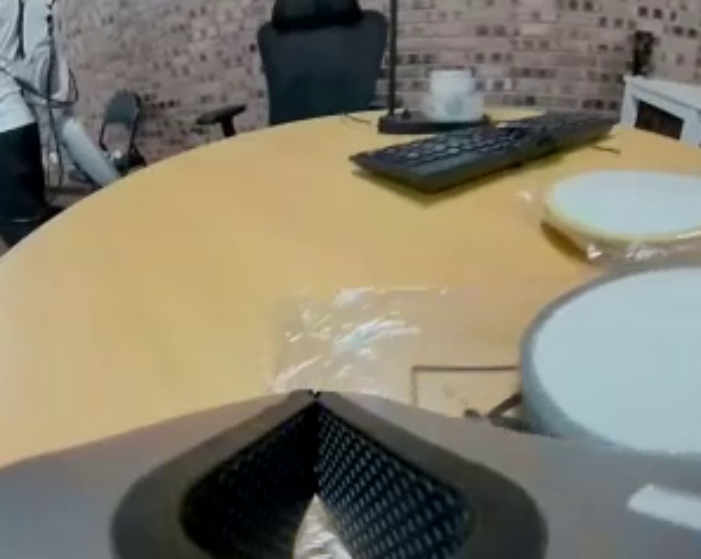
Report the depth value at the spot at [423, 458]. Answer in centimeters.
Approx. 7.5 centimeters.
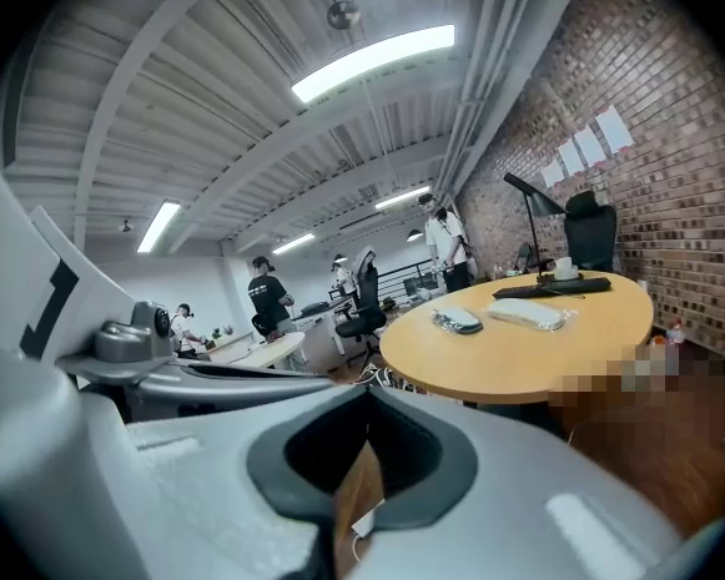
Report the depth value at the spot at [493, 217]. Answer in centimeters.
Approx. 295.2 centimeters.
